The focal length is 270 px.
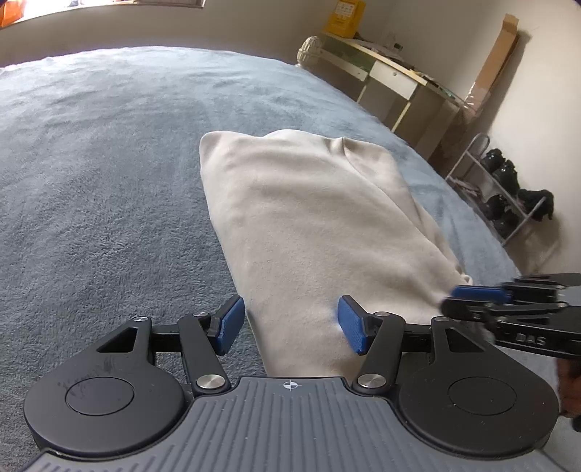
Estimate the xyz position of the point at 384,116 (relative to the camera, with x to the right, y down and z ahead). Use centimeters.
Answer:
(45.3, -60.6, 118.8)

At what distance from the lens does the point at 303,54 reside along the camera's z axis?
2.768ft

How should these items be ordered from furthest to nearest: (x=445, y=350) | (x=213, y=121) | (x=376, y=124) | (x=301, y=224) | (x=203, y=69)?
(x=376, y=124)
(x=203, y=69)
(x=213, y=121)
(x=301, y=224)
(x=445, y=350)

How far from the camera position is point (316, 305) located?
15.1cm

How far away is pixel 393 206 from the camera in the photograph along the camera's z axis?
241 millimetres

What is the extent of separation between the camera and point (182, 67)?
0.467 meters

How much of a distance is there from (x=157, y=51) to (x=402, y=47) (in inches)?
56.88

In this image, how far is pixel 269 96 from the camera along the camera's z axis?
1.556 feet

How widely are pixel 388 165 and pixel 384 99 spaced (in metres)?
1.081

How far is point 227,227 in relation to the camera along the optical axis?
18.0cm

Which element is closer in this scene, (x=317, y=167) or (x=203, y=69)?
(x=317, y=167)

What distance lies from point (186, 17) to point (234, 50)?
1.137 ft

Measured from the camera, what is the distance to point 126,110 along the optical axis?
28.8cm

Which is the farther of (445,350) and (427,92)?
(427,92)

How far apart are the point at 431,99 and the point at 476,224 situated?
34.86 inches

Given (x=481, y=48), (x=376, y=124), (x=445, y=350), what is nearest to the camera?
(x=445, y=350)

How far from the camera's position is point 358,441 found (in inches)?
1.59

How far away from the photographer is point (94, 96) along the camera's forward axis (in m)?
0.294

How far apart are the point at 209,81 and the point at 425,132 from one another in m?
1.207

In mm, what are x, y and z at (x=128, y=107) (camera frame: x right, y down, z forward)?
(-231, -185, 296)

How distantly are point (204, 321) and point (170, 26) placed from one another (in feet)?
4.959

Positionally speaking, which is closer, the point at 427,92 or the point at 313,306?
the point at 313,306

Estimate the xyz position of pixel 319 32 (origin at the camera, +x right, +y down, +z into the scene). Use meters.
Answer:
(0.161, -1.239, 1.271)
